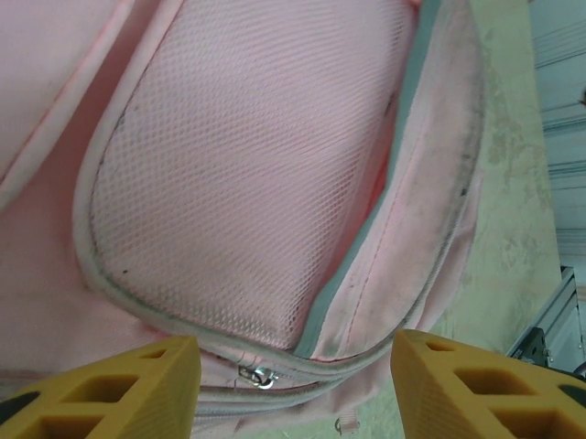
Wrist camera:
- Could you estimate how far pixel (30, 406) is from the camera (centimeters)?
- 6.1 cm
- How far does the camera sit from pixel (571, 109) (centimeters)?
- 57.9 cm
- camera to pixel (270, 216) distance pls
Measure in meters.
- 0.130 m
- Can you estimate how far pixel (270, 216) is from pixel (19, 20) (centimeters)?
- 8.6 cm
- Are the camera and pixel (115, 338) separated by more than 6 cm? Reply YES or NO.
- YES
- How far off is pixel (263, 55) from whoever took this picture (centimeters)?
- 12.5 cm
